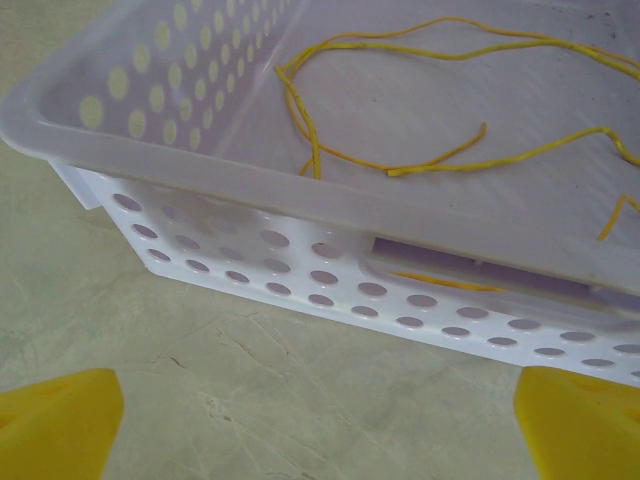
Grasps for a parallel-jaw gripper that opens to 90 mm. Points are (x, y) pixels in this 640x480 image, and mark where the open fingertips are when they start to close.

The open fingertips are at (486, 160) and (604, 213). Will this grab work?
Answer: No

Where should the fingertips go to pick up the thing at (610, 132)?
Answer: [[559, 127], [588, 169]]

